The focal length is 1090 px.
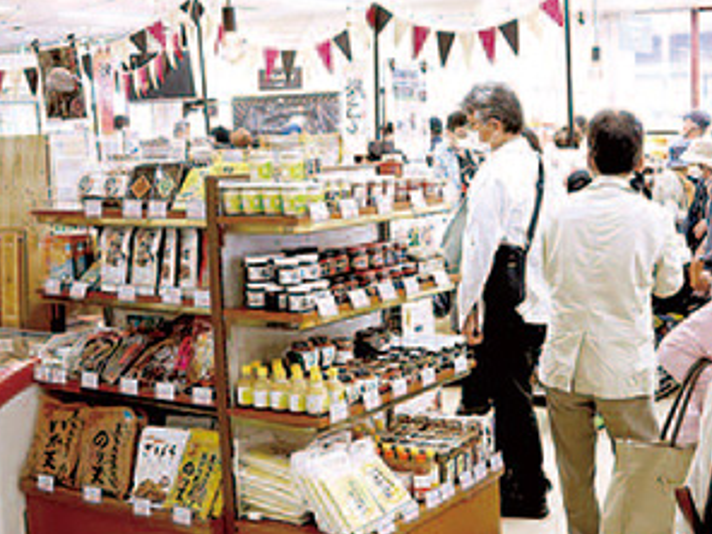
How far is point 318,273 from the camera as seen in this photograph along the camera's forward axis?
3.67 meters

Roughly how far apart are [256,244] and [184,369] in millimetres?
533

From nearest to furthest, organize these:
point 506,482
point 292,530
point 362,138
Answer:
1. point 292,530
2. point 506,482
3. point 362,138

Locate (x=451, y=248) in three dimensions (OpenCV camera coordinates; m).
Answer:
(0.46, -0.09, 5.30)

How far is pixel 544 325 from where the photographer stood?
5.12 m

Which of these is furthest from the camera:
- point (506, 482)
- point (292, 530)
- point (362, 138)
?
point (362, 138)

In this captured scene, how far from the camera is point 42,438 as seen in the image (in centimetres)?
427

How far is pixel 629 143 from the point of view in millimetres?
3720

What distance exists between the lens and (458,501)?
3.97 meters

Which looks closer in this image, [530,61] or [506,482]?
[506,482]

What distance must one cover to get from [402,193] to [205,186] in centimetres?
80

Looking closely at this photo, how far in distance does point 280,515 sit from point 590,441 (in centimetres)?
121

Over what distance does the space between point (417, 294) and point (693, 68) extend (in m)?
15.2

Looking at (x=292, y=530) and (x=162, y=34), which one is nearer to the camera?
(x=292, y=530)

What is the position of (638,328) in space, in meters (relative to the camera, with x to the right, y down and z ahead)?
(0.99, 0.22, 3.79)

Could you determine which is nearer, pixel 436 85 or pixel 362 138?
pixel 362 138

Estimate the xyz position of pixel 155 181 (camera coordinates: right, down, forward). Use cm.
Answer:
(-73, -31, 405)

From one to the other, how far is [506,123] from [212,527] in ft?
7.25

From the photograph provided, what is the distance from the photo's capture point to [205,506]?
3734 mm

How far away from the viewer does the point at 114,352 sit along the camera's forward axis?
414 centimetres

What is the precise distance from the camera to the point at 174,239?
13.1ft

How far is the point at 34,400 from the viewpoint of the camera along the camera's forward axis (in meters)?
4.33

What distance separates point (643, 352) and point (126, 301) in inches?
74.1
